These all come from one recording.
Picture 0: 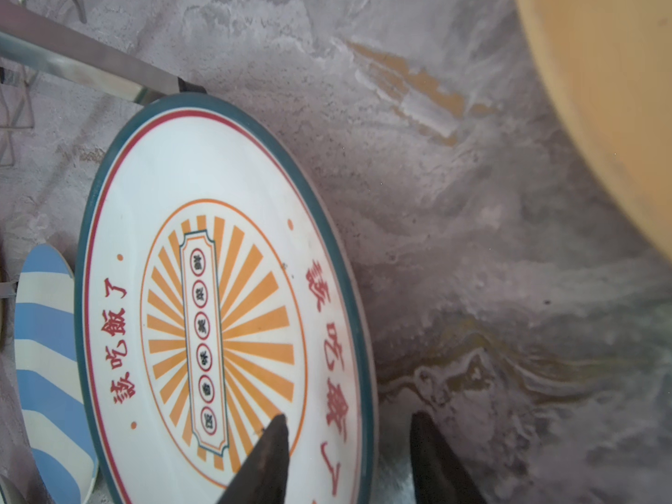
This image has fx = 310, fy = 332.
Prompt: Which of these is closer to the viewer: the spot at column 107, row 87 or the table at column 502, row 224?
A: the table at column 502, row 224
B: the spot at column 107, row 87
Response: A

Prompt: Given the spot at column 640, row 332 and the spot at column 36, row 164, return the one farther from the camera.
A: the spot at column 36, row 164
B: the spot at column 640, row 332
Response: A

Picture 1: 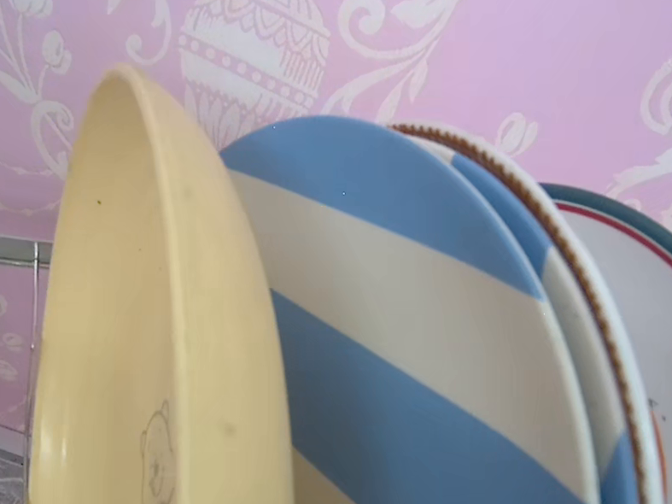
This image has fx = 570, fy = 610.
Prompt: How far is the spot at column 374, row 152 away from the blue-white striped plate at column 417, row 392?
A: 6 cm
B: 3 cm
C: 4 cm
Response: A

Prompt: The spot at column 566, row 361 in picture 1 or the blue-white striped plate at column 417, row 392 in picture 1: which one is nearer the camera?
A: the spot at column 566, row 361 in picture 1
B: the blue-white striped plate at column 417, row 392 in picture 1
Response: A

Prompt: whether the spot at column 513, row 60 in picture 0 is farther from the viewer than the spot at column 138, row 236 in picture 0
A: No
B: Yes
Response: A

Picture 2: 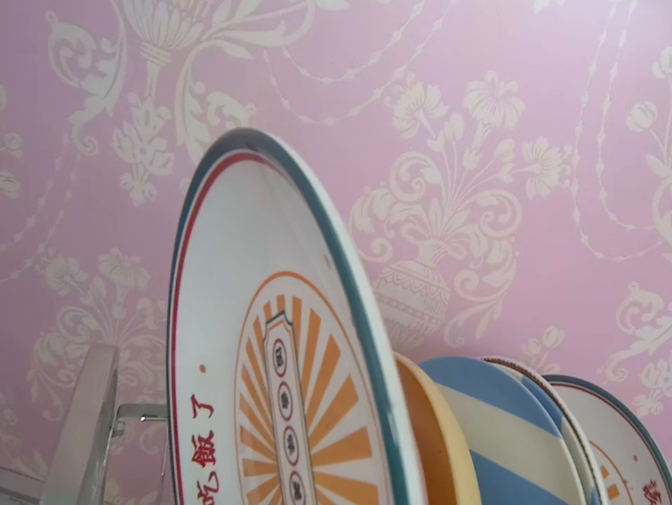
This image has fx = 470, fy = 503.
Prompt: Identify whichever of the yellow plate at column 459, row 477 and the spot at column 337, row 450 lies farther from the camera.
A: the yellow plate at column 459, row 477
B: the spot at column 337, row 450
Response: A

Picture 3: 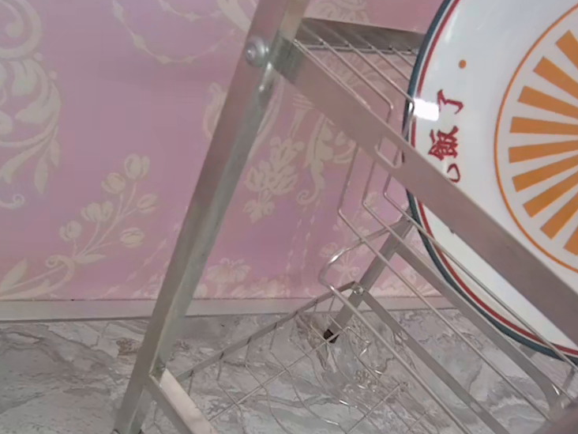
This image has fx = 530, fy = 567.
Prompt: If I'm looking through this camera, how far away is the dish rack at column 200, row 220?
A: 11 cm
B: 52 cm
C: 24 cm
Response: C

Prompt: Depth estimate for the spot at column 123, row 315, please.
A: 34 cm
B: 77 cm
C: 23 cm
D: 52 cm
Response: D

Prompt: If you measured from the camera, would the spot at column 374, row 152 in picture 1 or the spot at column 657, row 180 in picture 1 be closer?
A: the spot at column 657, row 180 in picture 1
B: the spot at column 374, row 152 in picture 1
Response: B

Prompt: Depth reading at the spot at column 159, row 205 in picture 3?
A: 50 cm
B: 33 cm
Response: A

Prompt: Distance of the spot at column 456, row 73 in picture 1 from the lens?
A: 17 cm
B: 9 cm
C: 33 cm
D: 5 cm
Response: C

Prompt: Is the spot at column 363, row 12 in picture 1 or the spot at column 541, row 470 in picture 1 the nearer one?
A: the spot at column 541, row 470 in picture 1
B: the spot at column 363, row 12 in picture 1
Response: A

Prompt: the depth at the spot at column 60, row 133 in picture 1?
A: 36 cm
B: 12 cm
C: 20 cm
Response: A

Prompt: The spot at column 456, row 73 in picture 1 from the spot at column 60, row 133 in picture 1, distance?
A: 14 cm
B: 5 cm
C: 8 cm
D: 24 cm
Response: D

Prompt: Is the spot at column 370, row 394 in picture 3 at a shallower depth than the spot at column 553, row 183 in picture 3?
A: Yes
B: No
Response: B

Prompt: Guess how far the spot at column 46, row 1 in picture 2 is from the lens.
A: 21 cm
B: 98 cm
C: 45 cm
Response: C

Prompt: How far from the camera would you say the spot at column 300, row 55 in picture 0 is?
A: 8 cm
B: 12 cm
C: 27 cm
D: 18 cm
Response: B

